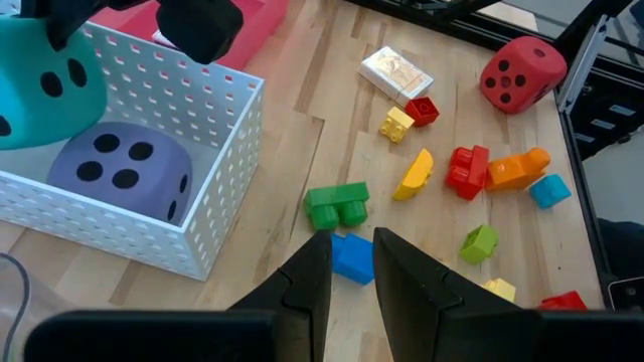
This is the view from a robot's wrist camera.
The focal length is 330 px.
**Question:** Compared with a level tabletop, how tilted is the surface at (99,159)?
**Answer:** around 2°

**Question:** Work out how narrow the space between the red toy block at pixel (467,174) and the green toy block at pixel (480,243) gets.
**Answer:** around 0.047 m

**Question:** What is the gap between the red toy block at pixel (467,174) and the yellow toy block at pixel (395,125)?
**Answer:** around 0.063 m

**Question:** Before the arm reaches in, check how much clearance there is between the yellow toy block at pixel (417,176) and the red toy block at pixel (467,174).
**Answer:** around 0.027 m

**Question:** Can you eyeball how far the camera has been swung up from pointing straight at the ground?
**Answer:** around 33°

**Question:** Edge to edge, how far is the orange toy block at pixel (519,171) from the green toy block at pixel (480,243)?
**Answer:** around 0.070 m

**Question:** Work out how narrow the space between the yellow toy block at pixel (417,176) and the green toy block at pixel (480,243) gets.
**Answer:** around 0.072 m

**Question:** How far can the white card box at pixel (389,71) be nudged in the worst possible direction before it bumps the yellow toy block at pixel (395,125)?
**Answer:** around 0.042 m

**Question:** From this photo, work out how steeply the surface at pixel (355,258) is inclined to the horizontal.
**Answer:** around 2°

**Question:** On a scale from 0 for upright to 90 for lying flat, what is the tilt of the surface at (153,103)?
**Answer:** around 0°

